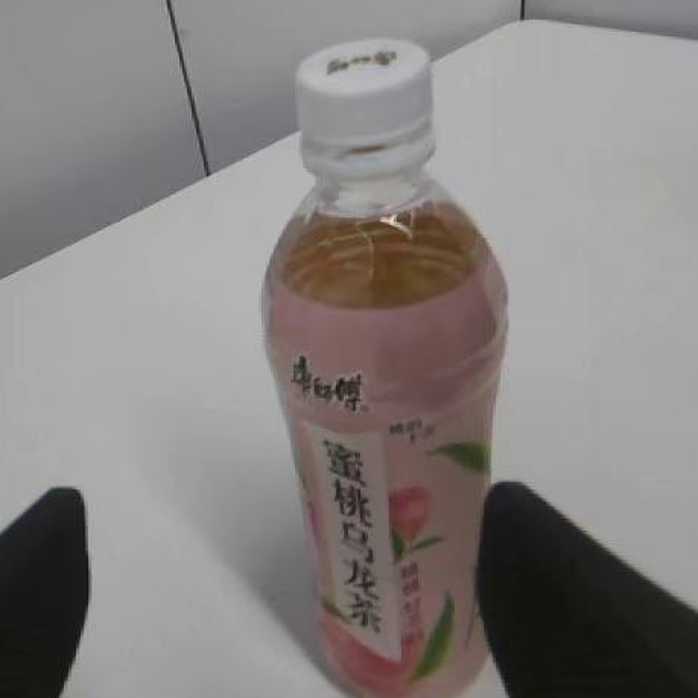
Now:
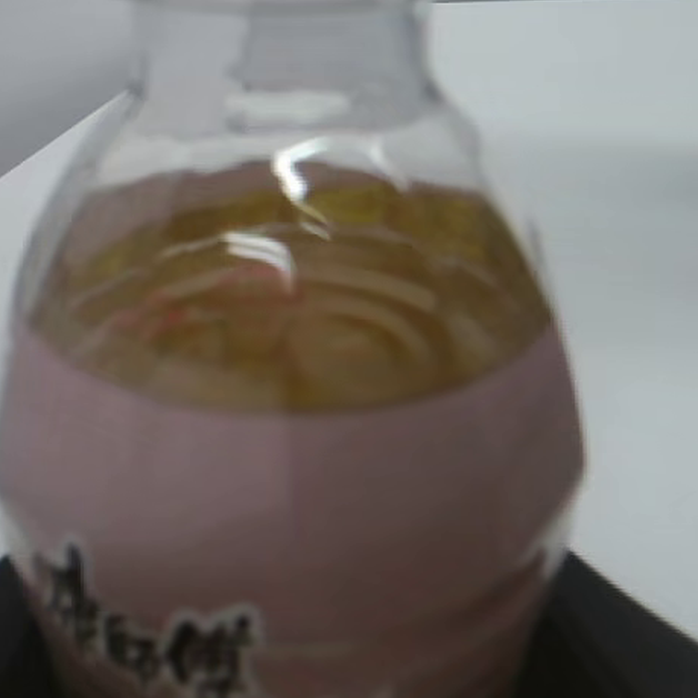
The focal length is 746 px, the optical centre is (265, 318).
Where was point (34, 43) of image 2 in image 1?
[332, 32]
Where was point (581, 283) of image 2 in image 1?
out of view
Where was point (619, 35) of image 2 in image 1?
out of view
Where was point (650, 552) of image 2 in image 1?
out of view
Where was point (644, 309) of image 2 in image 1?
out of view
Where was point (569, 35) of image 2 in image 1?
out of view
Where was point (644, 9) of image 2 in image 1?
out of view
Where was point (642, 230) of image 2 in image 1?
out of view
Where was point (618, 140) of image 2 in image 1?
out of view
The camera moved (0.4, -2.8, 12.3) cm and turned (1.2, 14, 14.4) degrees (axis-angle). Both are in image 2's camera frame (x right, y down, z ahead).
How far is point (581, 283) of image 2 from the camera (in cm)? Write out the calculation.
Same point in image 1: out of view, so can't triangulate
Depth by eye ≈ 31.8 cm
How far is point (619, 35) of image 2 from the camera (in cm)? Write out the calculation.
Same point in image 1: out of view, so can't triangulate
Depth by eye ≈ 48.7 cm
